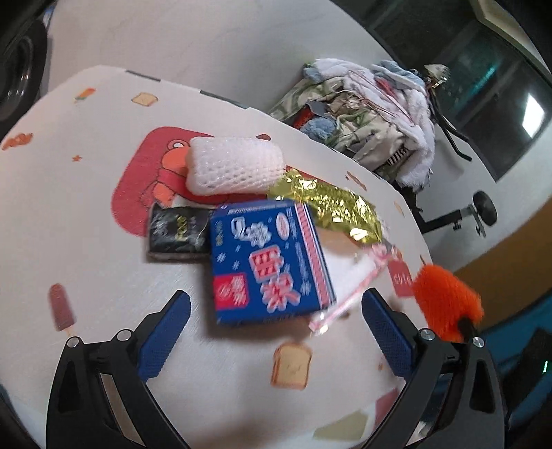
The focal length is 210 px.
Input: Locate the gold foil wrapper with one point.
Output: (x=328, y=207)
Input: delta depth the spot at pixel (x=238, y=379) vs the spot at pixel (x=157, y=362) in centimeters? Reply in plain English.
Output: The extra depth of the spot at pixel (x=238, y=379) over the spot at pixel (x=157, y=362) is 7.1 cm.
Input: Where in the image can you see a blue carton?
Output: (x=269, y=259)
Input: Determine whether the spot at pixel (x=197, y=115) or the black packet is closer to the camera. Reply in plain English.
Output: From the camera's viewpoint, the closer of the spot at pixel (x=197, y=115) and the black packet is the black packet.
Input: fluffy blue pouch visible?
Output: no
